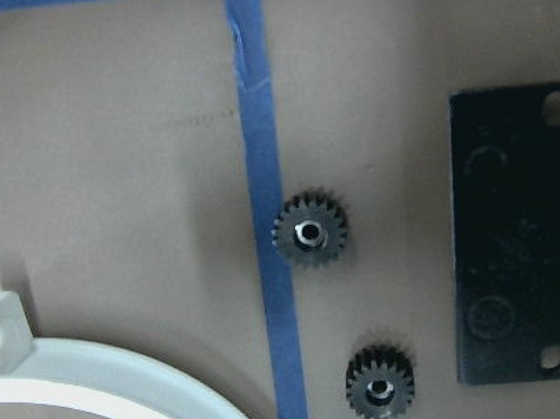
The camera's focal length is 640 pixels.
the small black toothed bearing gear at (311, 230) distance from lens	7.4 in
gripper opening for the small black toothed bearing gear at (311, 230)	0.8 in
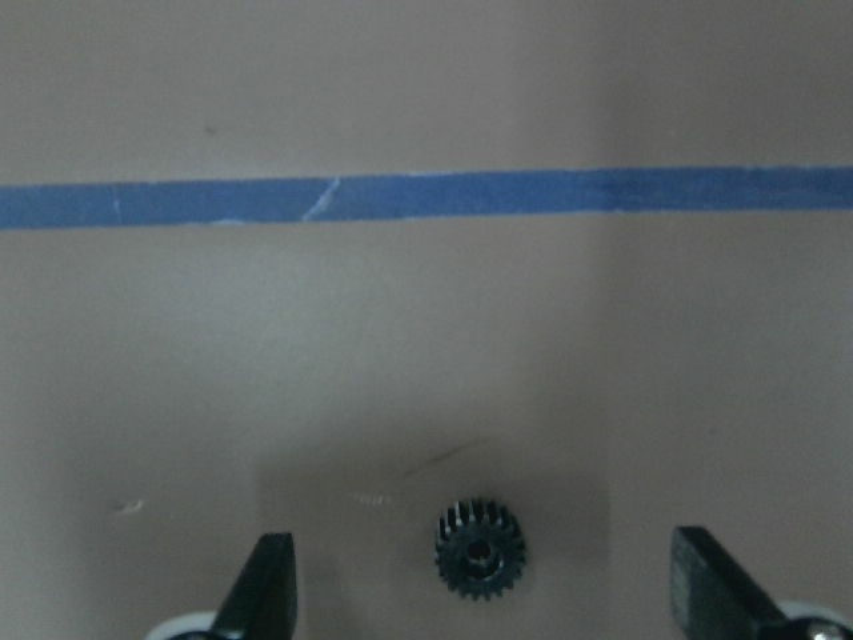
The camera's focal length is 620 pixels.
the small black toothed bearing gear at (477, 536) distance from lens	5.9 in
